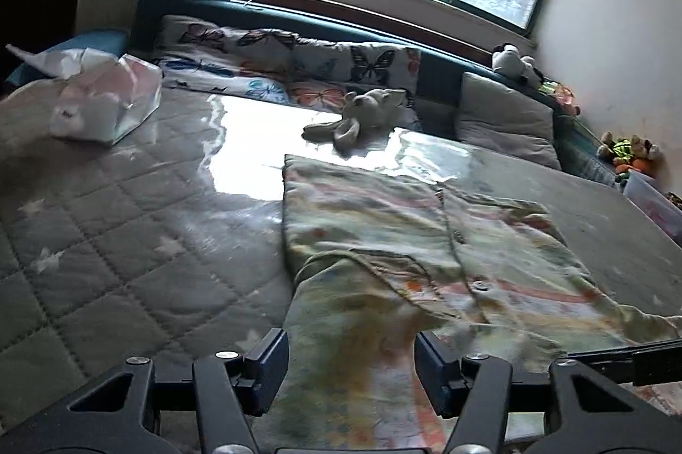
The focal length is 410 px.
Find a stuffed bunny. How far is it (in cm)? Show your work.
Position in the image: (369, 112)
Opposite edges: (344, 99), (364, 136)
Size in the image = sqrt((364 - 344)^2 + (136 - 99)^2) = 42 px
Real size: about 5.8 cm
Depth = focal length * real size / size in the image = 410 * 5.8 / 42 = 56.6 cm
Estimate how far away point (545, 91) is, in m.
2.111
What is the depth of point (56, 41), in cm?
145.7
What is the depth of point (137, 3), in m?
1.389
